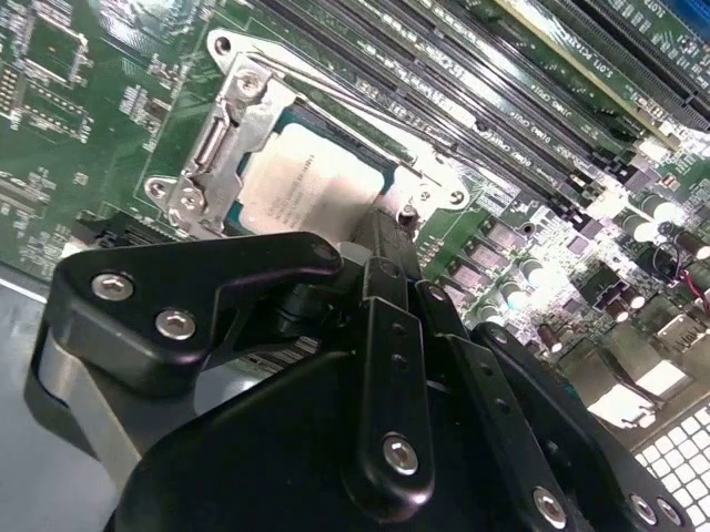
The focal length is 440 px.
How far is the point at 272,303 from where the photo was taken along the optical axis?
0.105 m

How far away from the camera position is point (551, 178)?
0.158m

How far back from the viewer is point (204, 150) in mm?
150

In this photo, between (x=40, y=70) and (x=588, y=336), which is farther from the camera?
(x=588, y=336)

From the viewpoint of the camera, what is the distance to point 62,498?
0.250 m

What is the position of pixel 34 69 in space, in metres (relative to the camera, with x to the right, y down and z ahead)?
(-0.104, -0.063, 0.142)

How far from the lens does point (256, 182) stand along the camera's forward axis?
0.501 feet

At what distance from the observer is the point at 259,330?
104 mm

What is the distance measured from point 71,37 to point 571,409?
7.03 inches

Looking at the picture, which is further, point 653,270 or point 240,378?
point 240,378

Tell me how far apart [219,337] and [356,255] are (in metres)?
0.050

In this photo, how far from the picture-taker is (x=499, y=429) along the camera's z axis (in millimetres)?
77

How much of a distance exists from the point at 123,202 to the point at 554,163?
158 mm

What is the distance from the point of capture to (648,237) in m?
0.164

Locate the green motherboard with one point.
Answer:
(67, 100)

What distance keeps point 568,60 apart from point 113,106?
0.492 feet

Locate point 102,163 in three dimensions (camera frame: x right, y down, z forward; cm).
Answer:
(-9.0, -3.6, 15.7)

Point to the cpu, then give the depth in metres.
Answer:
(316, 177), 0.151 metres

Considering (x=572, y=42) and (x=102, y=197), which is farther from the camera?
(x=102, y=197)
